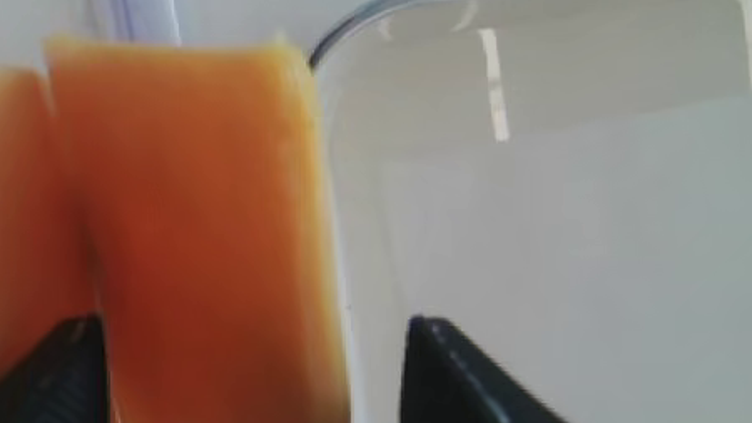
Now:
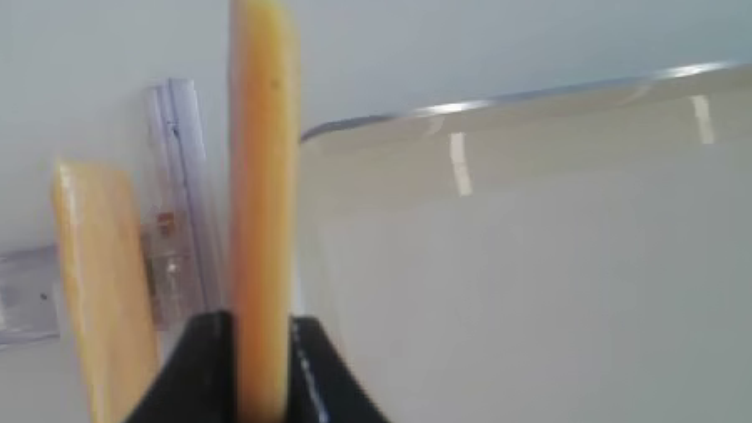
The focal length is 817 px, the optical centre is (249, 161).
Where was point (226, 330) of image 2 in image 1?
on the gripper
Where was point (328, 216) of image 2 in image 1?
[391, 148]
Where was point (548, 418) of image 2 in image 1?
out of view
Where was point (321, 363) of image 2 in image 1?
on the gripper
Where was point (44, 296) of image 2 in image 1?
out of view
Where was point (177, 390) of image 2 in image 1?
on the gripper
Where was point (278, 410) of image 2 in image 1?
on the gripper
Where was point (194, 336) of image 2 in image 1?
on the gripper
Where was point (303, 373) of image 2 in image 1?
on the gripper
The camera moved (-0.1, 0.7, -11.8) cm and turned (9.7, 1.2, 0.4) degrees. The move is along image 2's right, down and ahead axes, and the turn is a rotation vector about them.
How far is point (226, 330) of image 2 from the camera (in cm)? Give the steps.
Same point in image 1: it moves with the camera, so can't triangulate
Depth by eye ≈ 10.9 cm
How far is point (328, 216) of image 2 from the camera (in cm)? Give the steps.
Same point in image 1: (391, 148)
Lens distortion: small
Corrected for the turn = (391, 148) rotated by (-9.7, -1.2, -0.4) degrees = (375, 286)
Disparity in y = 286 - 216 = 70 px
Pixels from centre = 286 - 161 = 125 px
Depth = (focal length × move down - pixels from centre × move ahead) / disparity = (817 × 0.7 - 125 × (-11.8)) / 70 = (571.9 - (-1475)) / 70 = 2046.9 / 70 = 29.2 cm
